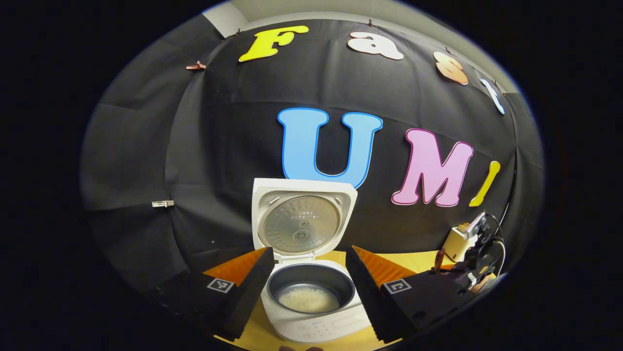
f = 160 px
**Question:** what depth is the cooker at pixel (311, 287) at
A) 363mm B) 762mm
**Answer:** A

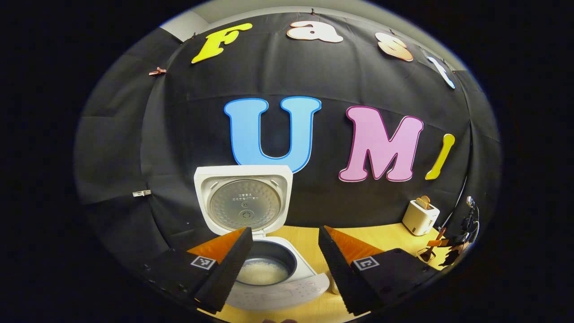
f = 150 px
**Question:** what depth is the pale wooden table at pixel (385, 233) at
A) 529mm B) 366mm C) 1100mm D) 763mm
**Answer:** A

